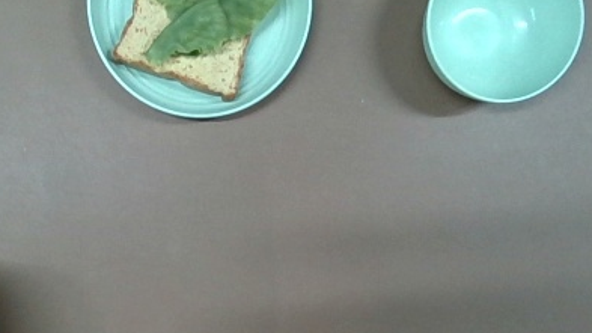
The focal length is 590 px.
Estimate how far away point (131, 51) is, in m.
0.517
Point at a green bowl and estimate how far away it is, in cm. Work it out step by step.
Pixel: (503, 27)
Opposite edges: (425, 20), (583, 20)
Size in pixels = 583 - 425 = 158 px
True size ≈ 13.1 cm
Depth = focal length * true size / size in pixels = 590 * 13.1 / 158 = 48.9 cm
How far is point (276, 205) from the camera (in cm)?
55.6
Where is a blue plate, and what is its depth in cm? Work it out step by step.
Pixel: (279, 36)
Opposite edges: (88, 2), (312, 2)
Size in pixels = 312 - 88 = 224 px
True size ≈ 20.1 cm
Depth = focal length * true size / size in pixels = 590 * 20.1 / 224 = 52.9 cm
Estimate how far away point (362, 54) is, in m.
0.543
